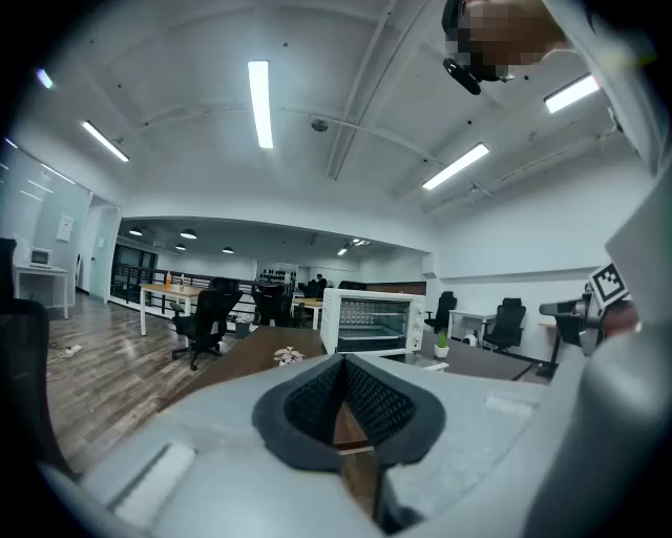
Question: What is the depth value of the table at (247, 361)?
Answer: 44.5cm

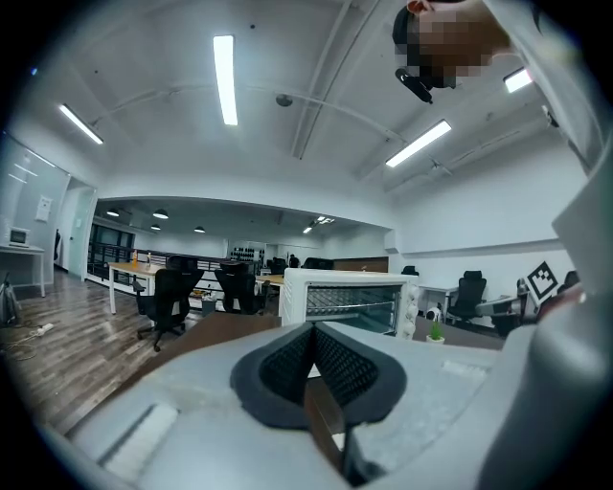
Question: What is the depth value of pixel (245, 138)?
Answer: 244.1cm

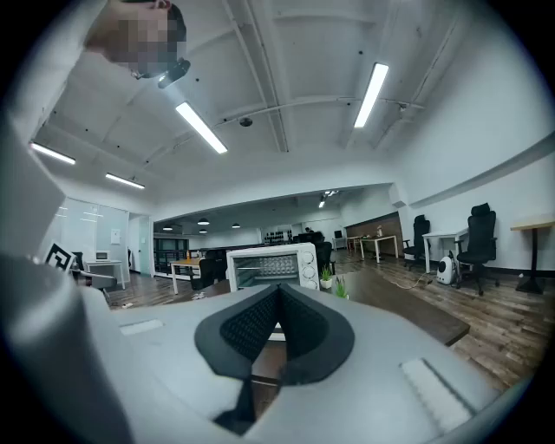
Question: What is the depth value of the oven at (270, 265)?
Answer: 79.0cm

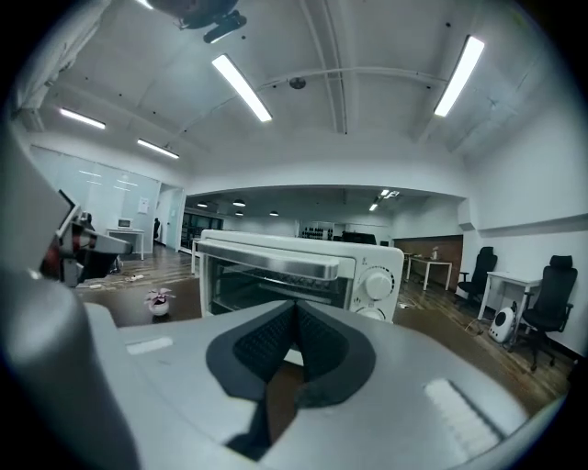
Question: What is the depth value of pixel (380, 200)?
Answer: 377.9cm

